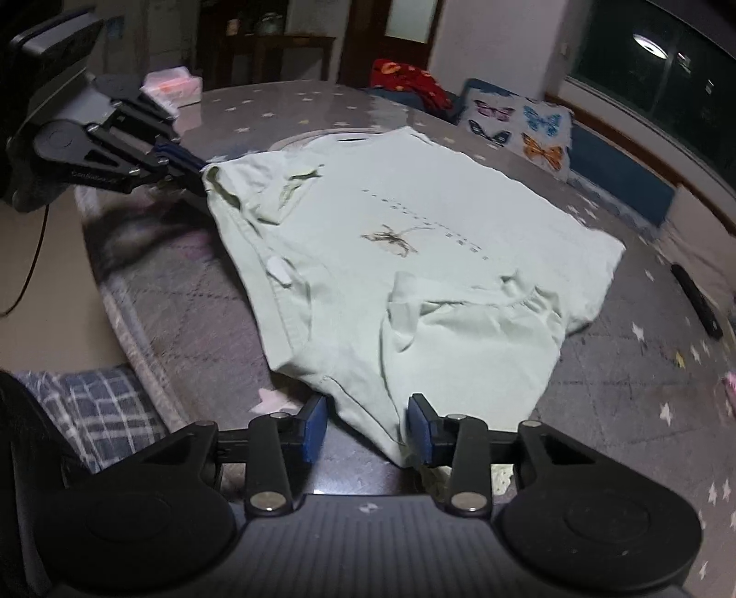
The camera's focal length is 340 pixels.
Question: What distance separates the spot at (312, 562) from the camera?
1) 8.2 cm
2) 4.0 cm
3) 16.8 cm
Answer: 2)

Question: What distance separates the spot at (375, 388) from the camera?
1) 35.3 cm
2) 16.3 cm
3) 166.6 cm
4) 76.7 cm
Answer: 2)

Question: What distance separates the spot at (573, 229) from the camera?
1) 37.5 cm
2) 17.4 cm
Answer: 1)

